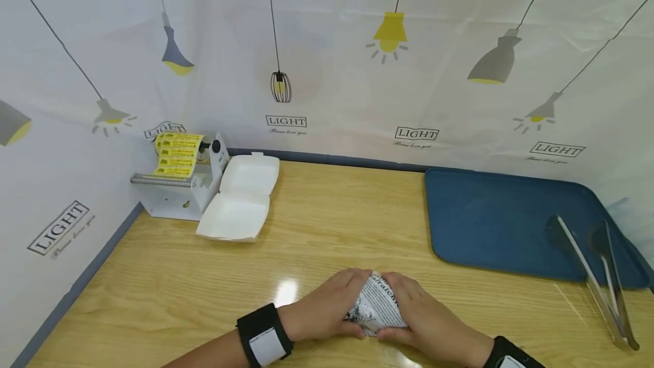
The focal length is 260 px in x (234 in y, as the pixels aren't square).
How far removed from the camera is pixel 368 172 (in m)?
0.64

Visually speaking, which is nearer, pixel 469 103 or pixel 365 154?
pixel 469 103

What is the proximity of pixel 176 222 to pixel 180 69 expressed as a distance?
1.096 feet

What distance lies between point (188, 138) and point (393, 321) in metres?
0.53

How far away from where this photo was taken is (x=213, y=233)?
481mm

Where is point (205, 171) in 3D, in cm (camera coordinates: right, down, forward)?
(-26.8, -3.1, 57.0)

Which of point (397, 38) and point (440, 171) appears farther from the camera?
point (440, 171)

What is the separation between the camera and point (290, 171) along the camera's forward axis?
2.094 feet

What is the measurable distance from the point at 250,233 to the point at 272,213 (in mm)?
85

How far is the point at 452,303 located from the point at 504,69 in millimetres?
452

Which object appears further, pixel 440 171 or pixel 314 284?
pixel 440 171

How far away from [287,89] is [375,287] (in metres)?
0.44

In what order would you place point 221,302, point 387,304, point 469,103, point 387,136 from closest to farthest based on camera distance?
1. point 387,304
2. point 221,302
3. point 469,103
4. point 387,136

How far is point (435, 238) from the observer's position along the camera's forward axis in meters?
0.52

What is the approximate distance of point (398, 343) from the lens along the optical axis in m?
0.37

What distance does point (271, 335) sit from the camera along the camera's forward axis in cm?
31.0

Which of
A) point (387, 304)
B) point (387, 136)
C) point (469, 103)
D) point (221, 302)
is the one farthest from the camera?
point (387, 136)

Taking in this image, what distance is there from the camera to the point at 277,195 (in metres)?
0.59

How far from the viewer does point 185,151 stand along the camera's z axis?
0.52 m

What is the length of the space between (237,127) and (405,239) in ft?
1.54

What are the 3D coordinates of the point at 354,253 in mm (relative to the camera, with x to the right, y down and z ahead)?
(55, 149, 498)

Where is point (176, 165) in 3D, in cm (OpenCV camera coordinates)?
(-30.4, -4.2, 51.9)

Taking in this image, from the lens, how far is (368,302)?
390mm
